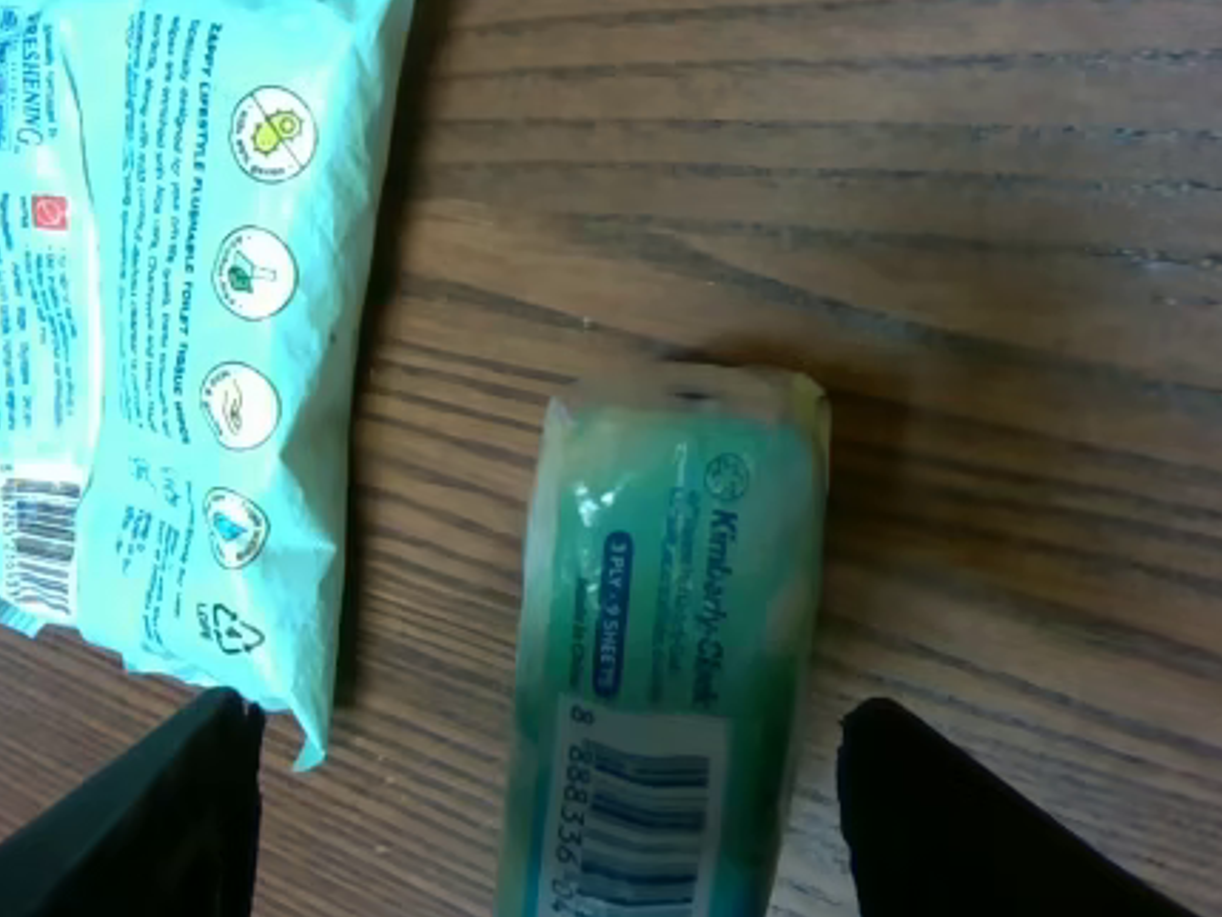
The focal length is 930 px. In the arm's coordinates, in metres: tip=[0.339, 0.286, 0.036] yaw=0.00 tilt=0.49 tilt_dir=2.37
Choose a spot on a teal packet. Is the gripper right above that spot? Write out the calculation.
Teal packet: at (676, 519)
Spot straight below the gripper: (574, 741)
Error right in the image ~ 0.013 m
Error up in the image ~ 0.026 m
Image right, in the arm's axes = (cos(yaw), sin(yaw)) = (cos(0.00), sin(0.00)) = (1.000, 0.000)
Image up, in the arm's axes = (-sin(yaw), cos(yaw)) = (0.000, 1.000)
Move = error right * image right + error up * image up = 0.013 * (1.000, 0.000) + 0.026 * (0.000, 1.000) = (0.013, 0.026) m
New position = tip + move = (0.339, 0.286) + (0.013, 0.026) = (0.352, 0.312) m
Length of the move = sqrt(0.013**2 + 0.026**2) = 0.029 m
Lined up (within 0.02 m)? 0.029 >= 0.02, so no
